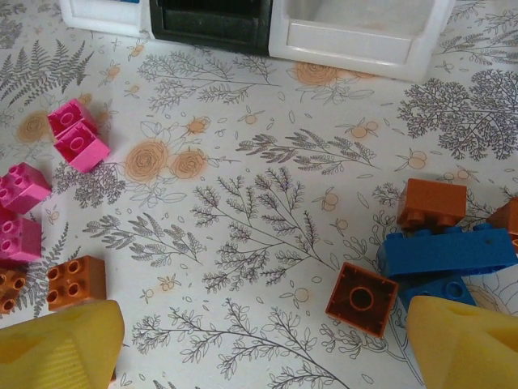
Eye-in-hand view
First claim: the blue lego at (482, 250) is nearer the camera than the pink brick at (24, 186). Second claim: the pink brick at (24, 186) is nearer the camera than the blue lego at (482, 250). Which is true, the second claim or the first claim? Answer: The first claim.
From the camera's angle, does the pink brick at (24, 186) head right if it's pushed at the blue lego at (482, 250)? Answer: Yes.
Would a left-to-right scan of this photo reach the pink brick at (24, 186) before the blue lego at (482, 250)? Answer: Yes.
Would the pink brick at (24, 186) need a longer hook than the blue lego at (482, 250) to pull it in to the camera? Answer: Yes.
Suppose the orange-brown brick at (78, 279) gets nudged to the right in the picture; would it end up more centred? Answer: Yes.
